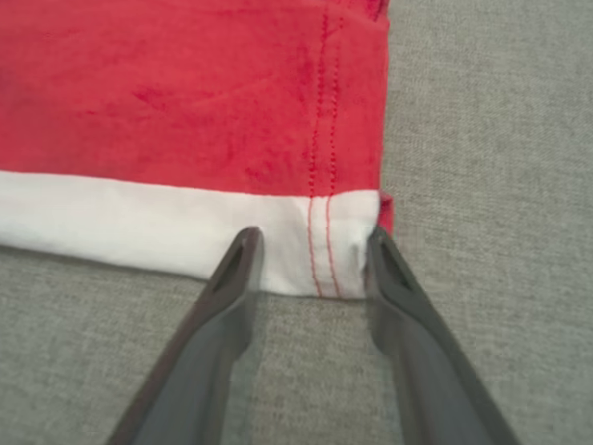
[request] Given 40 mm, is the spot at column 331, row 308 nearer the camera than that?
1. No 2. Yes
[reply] 1. No
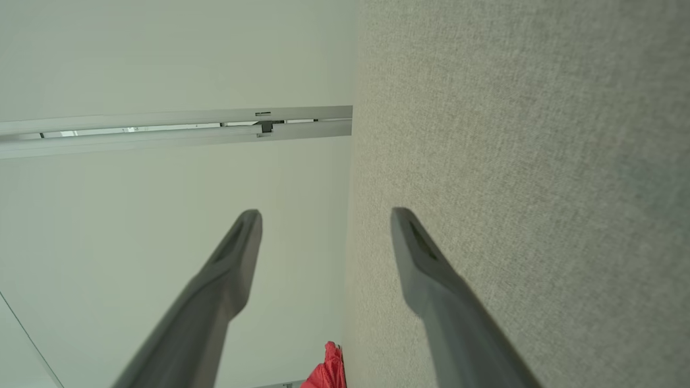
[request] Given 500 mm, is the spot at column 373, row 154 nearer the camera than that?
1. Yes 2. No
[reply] 1. Yes
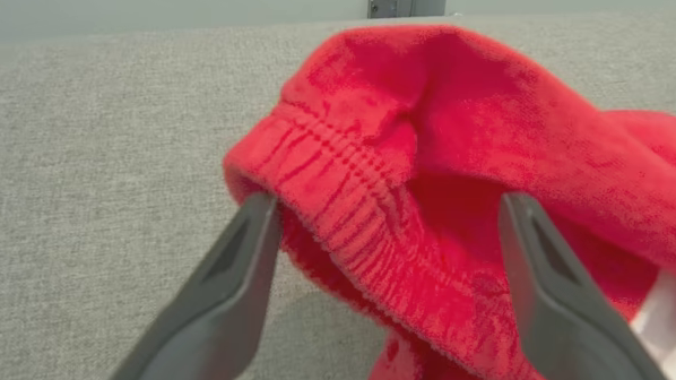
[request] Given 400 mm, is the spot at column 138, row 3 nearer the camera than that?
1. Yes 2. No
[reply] 2. No
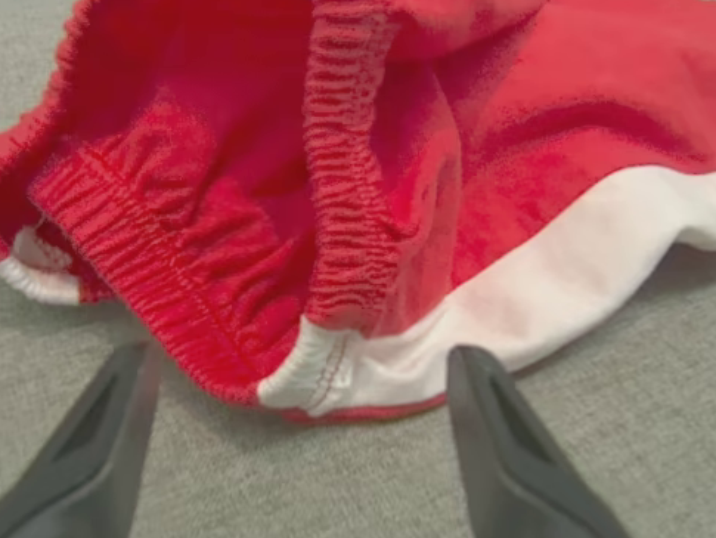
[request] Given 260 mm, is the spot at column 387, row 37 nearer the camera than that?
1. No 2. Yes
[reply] 2. Yes
